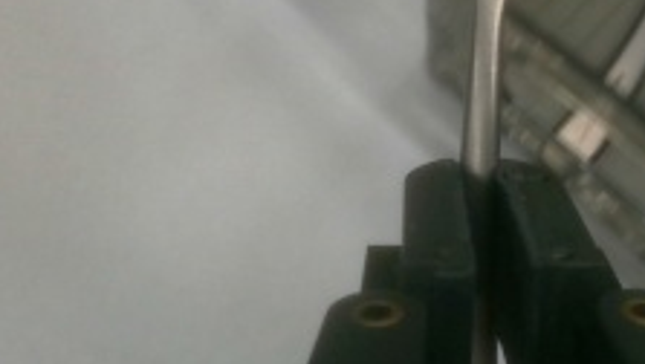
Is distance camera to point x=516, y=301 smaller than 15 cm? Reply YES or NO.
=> YES
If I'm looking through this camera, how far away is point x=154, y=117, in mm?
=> I'd say 235 mm.
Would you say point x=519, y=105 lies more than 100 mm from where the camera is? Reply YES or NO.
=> YES
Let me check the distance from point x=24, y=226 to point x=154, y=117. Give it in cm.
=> Just about 5.6 cm.
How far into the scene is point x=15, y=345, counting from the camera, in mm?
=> About 222 mm.
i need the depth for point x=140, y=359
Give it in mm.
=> Estimated at 215 mm.
